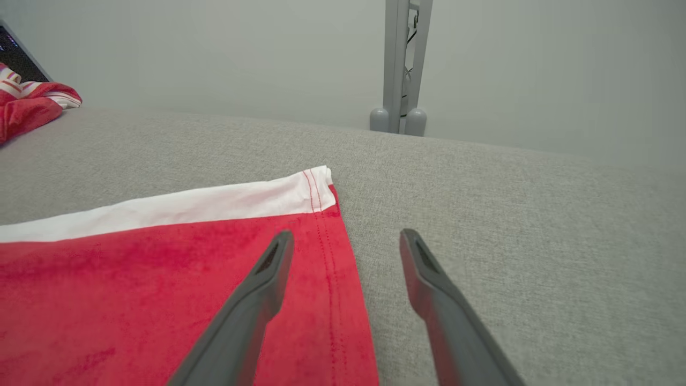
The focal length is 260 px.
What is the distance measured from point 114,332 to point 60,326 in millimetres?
29

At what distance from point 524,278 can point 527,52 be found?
0.38 meters

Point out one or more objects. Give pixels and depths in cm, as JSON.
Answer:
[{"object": "grey metal post", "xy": [400, 65], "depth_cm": 45.0}]

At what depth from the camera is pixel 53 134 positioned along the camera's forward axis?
312 millimetres

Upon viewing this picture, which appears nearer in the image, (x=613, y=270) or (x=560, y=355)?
(x=560, y=355)

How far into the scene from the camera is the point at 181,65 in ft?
1.86

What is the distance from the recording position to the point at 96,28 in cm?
55.4

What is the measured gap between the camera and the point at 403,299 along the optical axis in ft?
0.47

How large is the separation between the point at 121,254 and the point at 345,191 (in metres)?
0.14

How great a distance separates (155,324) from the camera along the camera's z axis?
130 millimetres

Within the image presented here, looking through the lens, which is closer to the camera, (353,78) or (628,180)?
(628,180)

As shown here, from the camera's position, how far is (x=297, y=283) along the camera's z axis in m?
0.14

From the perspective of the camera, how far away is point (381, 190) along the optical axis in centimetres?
20.5

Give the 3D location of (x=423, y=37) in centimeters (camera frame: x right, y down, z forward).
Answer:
(12.9, -24.0, 41.1)

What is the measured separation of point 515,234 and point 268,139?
22.8 cm

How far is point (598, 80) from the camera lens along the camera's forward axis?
1.207ft

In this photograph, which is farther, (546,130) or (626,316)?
(546,130)

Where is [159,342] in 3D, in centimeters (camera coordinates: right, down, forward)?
(-8.7, 7.3, 12.3)
